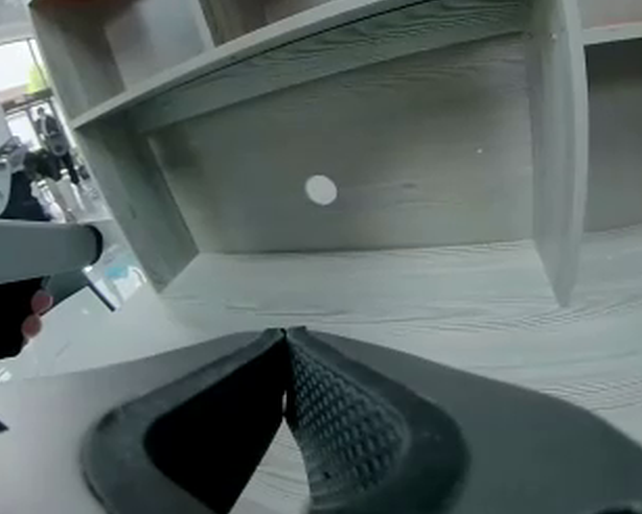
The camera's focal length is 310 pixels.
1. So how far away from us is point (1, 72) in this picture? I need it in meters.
2.142
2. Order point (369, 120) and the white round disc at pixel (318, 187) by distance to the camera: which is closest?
point (369, 120)
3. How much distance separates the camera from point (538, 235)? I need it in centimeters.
38.5
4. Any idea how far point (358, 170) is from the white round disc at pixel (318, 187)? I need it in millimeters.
70
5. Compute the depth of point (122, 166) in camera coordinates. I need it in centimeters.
46.5
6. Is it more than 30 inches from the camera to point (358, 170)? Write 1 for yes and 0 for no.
0
